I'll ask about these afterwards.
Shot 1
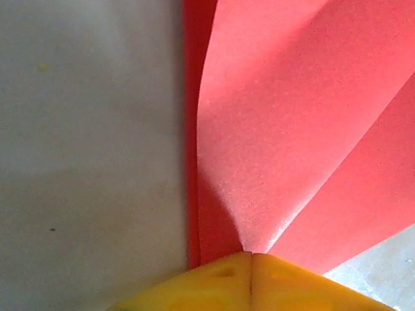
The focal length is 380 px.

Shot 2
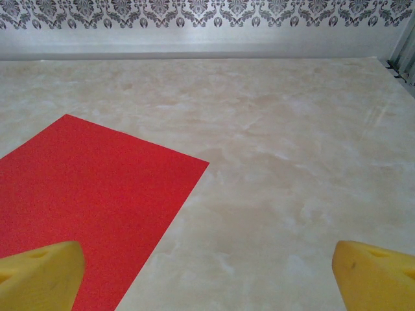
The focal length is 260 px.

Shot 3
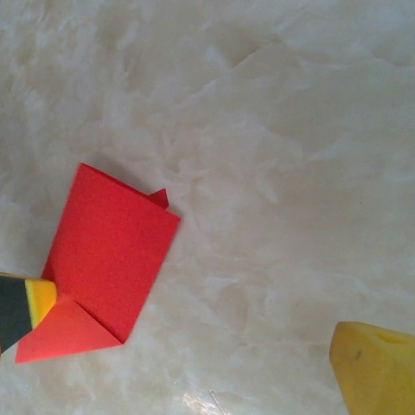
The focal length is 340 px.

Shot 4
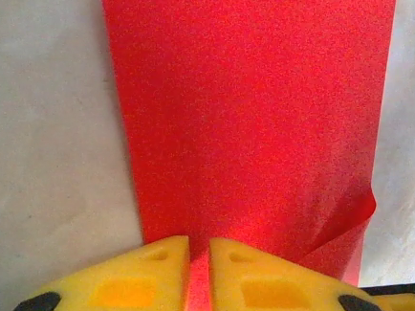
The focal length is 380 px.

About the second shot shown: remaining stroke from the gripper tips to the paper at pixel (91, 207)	4 inches.
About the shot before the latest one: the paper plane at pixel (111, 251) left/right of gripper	Left.
